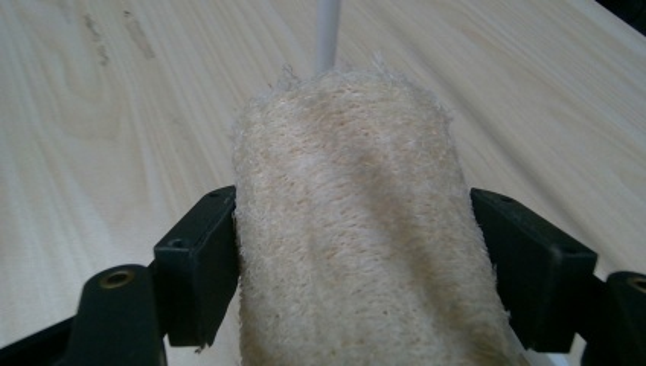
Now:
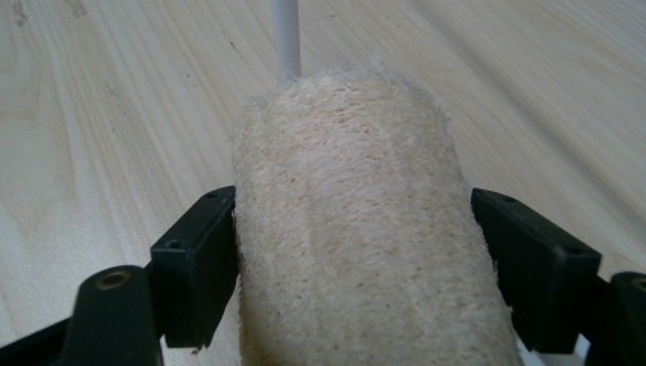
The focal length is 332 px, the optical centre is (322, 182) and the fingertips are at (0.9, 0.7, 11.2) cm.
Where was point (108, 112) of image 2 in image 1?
[173, 136]
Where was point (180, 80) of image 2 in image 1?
[228, 113]
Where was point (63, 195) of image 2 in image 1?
[139, 202]
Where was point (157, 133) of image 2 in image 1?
[211, 154]
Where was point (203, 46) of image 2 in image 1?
[246, 86]
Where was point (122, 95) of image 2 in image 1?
[183, 123]
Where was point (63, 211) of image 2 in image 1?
[139, 214]
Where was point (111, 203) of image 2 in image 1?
[176, 209]
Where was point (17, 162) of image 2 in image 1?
[104, 174]
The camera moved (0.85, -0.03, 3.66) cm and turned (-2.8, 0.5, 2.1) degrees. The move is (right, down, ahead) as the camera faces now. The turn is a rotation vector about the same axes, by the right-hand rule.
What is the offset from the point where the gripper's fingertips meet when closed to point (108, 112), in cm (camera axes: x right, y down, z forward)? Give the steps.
Match in image 1: (173, 136)
Lens distortion: small
Without the rotation = (173, 136) rotated by (2.8, -0.5, -2.1) degrees = (166, 125)
Disparity in x = 166 - 108 = 58 px
Pixels from centre = 166 - 322 = -156 px
Depth = (focal length × move right - pixels from centre × move ahead) / disparity = (332 × 0.85 - (-156) × 3.66) / 58 = (282.2 - (-570.96)) / 58 = 853.16 / 58 = 14.7 cm
Right of the camera = (x - centre x) × depth / focal length = (108 - 322) × 14.7 / 332 = -9.5 cm
Down from the camera = (y - centre y) × depth / focal length = (112 - 182) × 14.7 / 332 = -3.1 cm
From the fingertips = (right, down, depth) - fingertips = (-9.5, -3.1, 14.7) - (0.9, 0.7, 11.2) = (-10.4, -3.8, 3.5) cm
Would the fingertips close on that exact spot? no
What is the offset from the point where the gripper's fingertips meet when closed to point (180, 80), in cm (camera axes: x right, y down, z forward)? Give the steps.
Match in image 1: (228, 113)
Lens distortion: small
Without the rotation = (228, 113) rotated by (2.8, -0.5, -2.1) degrees = (221, 99)
Disparity in x = 221 - 180 = 41 px
Pixels from centre = 221 - 322 = -101 px
Depth = (focal length × move right - pixels from centre × move ahead) / disparity = (332 × 0.85 - (-101) × 3.66) / 41 = (282.2 - (-369.66)) / 41 = 651.86 / 41 = 15.9 cm
Right of the camera = (x - centre x) × depth / focal length = (180 - 322) × 15.9 / 332 = -6.8 cm
Down from the camera = (y - centre y) × depth / focal length = (80 - 182) × 15.9 / 332 = -4.9 cm
From the fingertips = (right, down, depth) - fingertips = (-6.8, -4.9, 15.9) - (0.9, 0.7, 11.2) = (-7.7, -5.6, 4.7) cm
Would the fingertips close on that exact spot? no
